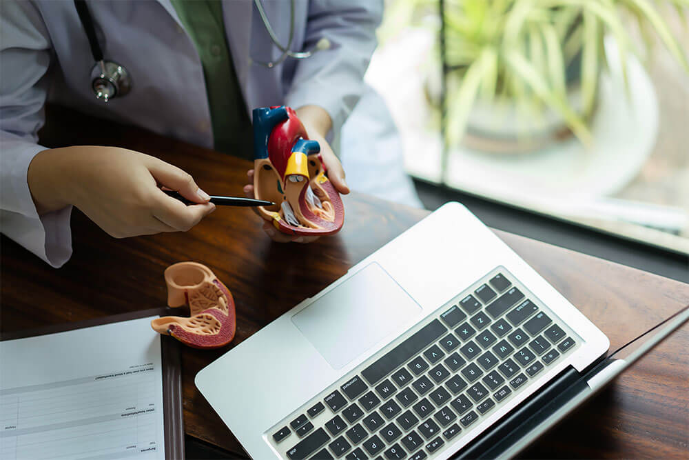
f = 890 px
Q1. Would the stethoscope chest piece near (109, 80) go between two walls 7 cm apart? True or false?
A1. True

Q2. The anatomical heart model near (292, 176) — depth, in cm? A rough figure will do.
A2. Roughly 81 cm from the viewpoint.

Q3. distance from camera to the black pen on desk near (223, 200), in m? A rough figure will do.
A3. It's roughly 0.84 m from the lens.

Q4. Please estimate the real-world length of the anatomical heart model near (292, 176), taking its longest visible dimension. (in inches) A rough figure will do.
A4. That's around 5 in.

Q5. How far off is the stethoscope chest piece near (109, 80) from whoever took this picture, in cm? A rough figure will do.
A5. The camera is 94 cm from the stethoscope chest piece near (109, 80).

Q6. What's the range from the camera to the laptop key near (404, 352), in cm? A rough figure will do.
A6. I'd say 82 cm.

